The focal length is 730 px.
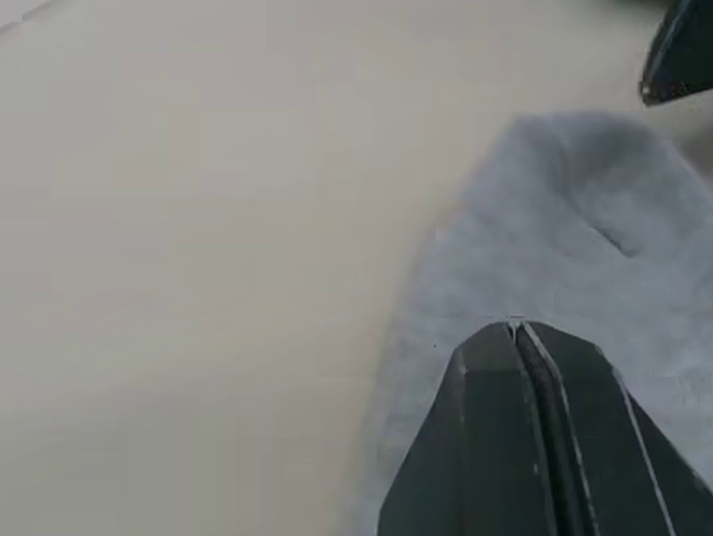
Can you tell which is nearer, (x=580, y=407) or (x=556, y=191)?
(x=580, y=407)

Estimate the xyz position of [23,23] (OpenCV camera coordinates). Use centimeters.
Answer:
(-13.2, -9.7, 30.4)

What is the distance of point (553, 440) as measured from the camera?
6.5cm

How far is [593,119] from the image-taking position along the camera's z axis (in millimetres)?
180

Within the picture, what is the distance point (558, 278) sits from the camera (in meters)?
0.158

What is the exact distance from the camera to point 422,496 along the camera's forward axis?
6.5 cm

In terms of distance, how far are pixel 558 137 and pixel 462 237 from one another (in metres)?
0.039

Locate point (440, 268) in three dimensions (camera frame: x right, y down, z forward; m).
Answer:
(0.018, 0.000, 0.159)

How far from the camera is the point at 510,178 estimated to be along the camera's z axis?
0.172 m

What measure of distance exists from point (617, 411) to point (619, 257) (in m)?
0.101

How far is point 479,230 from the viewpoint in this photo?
6.45 inches

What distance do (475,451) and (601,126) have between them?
0.135 metres

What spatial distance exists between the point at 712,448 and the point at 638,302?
4.0 centimetres

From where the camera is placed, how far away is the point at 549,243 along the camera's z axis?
165mm

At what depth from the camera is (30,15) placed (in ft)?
1.011

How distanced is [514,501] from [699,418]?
0.261 feet

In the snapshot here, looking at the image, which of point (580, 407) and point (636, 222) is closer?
point (580, 407)

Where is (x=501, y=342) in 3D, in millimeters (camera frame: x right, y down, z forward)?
(16, 8, 81)

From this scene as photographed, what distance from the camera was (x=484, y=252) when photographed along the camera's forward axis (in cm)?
16.2
